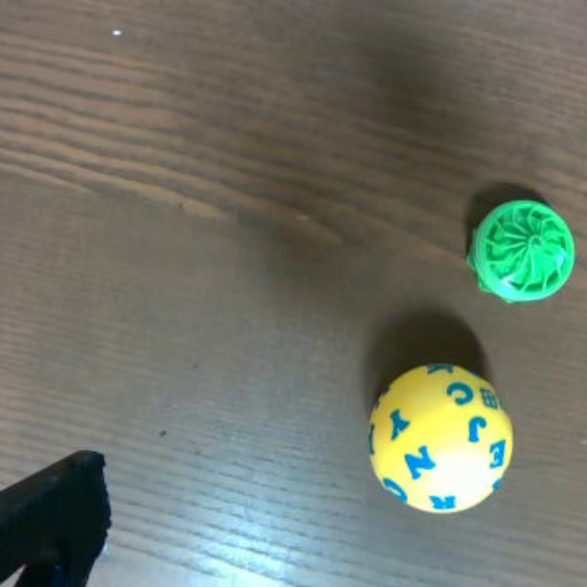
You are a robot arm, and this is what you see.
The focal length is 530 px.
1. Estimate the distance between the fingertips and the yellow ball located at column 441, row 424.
13.1 cm
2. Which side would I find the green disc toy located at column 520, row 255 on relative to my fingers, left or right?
right
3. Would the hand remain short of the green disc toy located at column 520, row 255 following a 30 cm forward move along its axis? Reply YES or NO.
NO
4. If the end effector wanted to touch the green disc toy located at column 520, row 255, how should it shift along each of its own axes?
right: 8.4 cm, then down: 2.7 cm, then forward: 17.6 cm
